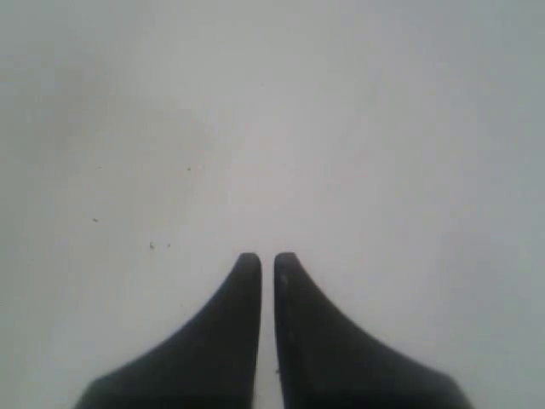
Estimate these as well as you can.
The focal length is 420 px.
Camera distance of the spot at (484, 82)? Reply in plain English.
From where the picture was taken, the spot at (484, 82) is about 0.409 m away.
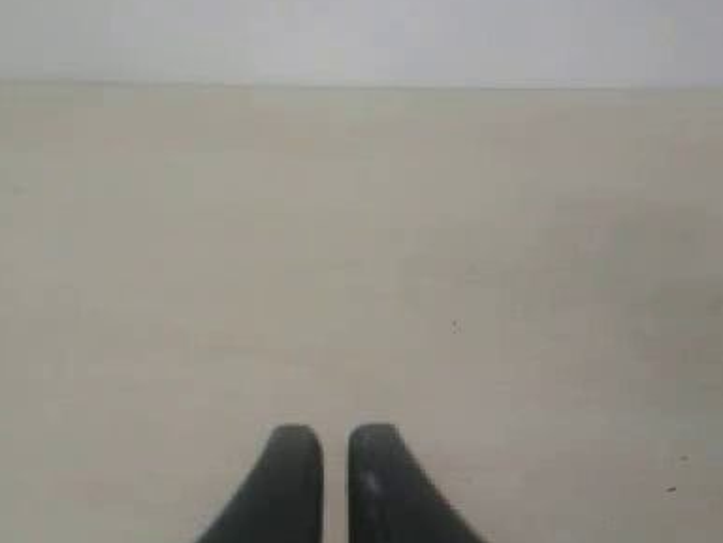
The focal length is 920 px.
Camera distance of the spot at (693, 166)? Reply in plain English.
From where the picture was taken, the spot at (693, 166) is about 0.575 m away.
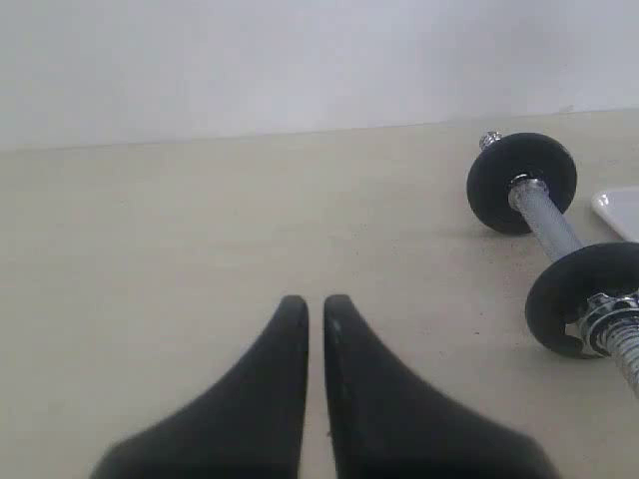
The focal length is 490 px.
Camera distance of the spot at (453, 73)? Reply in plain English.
From where the picture was taken, the spot at (453, 73) is about 0.643 m away.
